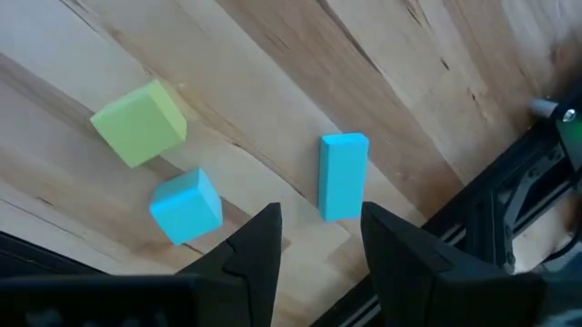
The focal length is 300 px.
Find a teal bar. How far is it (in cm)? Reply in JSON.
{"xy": [343, 175], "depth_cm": 19.9}
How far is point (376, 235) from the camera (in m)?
0.088
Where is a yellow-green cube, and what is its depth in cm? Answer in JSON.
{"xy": [139, 123], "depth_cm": 13.8}
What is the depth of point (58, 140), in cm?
16.1
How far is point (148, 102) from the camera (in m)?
0.136
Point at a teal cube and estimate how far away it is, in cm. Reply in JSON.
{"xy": [186, 206], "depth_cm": 16.4}
